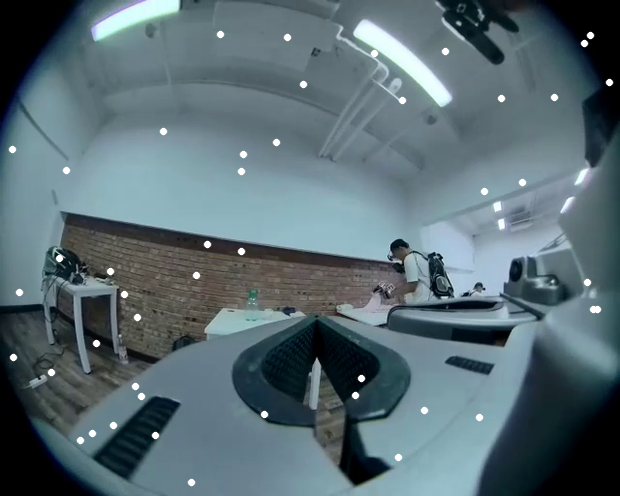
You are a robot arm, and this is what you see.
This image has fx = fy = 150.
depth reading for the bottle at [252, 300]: 1.02 m
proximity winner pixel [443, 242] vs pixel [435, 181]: pixel [435, 181]
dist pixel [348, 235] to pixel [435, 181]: 1.88 m
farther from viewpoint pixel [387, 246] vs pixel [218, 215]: pixel [387, 246]
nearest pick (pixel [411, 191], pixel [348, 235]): pixel [348, 235]
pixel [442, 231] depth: 2.59 m
